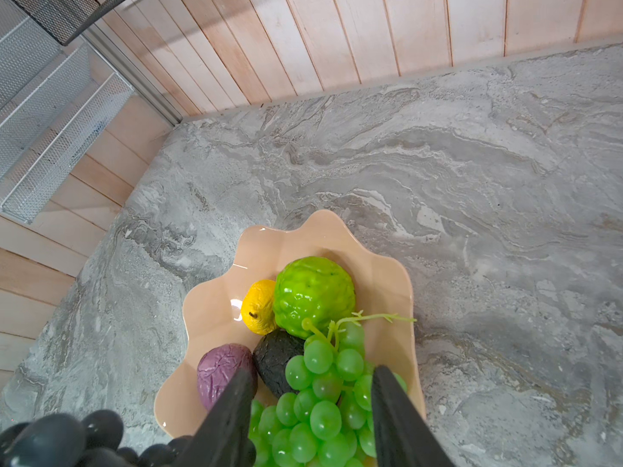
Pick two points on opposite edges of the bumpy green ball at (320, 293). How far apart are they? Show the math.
Physical size ≈ 7.0 cm
Endpoints: (273, 305), (353, 286)
Size in pixels = sqrt((353 - 273)^2 + (305 - 286)^2) = 82 px
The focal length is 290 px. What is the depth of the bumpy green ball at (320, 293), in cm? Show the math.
Depth = focal length * physical size / size in pixels = 290 * 7.0 / 82 = 24.8 cm
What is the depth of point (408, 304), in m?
0.212
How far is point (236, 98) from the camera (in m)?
0.671
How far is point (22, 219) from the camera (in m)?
0.500
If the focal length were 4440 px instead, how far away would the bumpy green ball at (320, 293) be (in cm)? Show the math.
Depth = focal length * physical size / size in pixels = 4440 * 7.0 / 82 = 379.0 cm
